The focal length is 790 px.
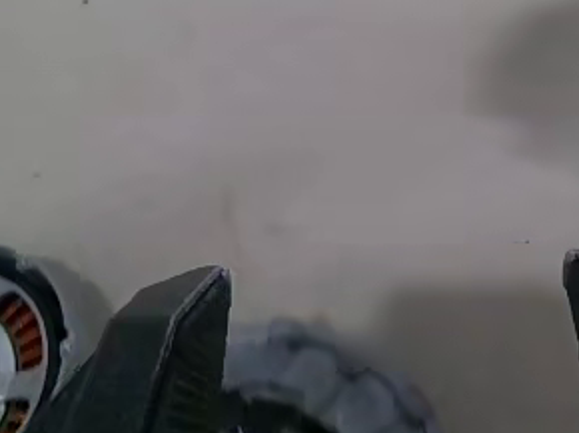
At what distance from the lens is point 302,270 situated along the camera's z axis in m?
0.187

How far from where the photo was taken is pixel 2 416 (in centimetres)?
16.8

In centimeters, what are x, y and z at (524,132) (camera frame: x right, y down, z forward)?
(6.1, -2.2, 20.1)

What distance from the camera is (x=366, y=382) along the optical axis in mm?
148

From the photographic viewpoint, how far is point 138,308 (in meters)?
0.084

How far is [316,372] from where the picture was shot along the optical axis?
0.153 metres

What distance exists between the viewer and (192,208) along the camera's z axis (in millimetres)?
207

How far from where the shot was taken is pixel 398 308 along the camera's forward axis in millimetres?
173

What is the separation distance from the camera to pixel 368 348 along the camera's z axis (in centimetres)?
16.7

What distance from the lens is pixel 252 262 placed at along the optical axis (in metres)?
0.191
